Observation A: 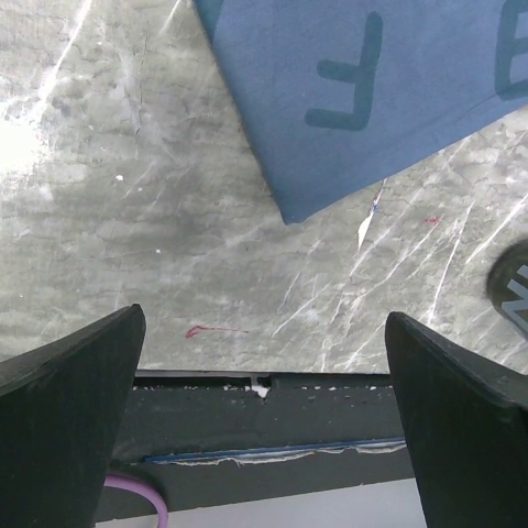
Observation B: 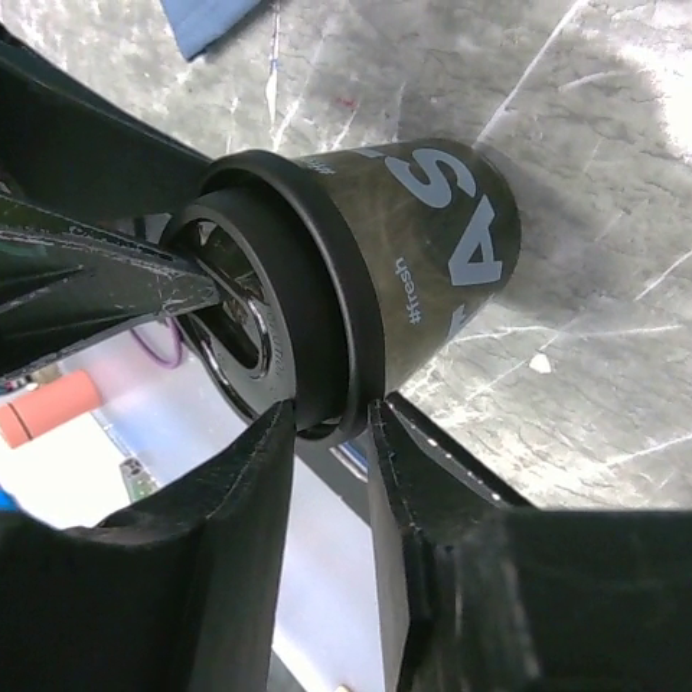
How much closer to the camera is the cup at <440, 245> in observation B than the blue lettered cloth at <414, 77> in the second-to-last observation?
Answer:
0.068 m
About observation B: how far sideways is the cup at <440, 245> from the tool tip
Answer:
right by 0.031 m
